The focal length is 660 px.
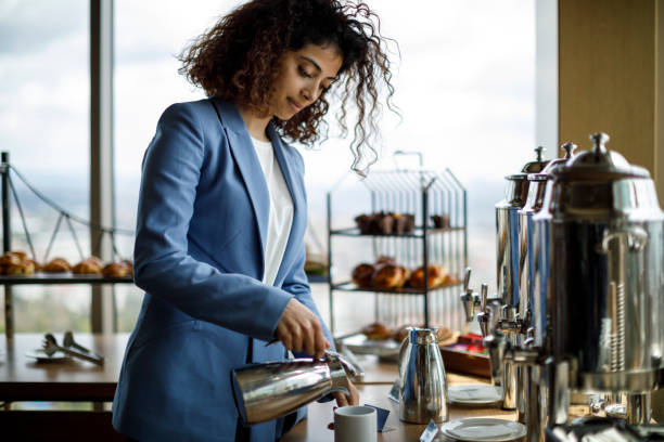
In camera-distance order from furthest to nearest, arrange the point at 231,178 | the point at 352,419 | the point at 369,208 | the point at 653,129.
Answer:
1. the point at 369,208
2. the point at 653,129
3. the point at 231,178
4. the point at 352,419

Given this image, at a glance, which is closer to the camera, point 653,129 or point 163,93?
point 653,129

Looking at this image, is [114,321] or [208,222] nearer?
[208,222]

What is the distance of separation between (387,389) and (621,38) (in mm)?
1711

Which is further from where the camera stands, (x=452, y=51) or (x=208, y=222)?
(x=452, y=51)

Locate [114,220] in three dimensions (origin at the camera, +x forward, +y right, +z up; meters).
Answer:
(3.65, -1.20, 0.00)

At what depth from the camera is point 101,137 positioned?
353cm

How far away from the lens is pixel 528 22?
10.5 ft

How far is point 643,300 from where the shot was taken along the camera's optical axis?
82cm

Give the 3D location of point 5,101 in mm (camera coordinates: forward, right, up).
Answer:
(3646, -1803, 663)

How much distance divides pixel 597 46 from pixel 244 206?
6.26ft

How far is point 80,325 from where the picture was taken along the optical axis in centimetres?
380

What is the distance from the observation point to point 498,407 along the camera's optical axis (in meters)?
1.53

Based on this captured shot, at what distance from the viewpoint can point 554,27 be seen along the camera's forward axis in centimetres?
276

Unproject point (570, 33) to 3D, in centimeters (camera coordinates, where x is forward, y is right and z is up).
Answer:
(265, 96, 76)

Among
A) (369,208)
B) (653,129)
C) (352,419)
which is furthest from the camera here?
(369,208)

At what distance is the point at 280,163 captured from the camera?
1.52 metres

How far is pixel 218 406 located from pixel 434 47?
254 cm

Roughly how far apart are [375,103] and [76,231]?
7.99 feet

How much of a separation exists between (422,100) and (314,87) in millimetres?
1984

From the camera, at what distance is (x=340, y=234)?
2.85 meters

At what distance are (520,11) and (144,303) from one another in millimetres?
2561

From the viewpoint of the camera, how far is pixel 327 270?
288 centimetres
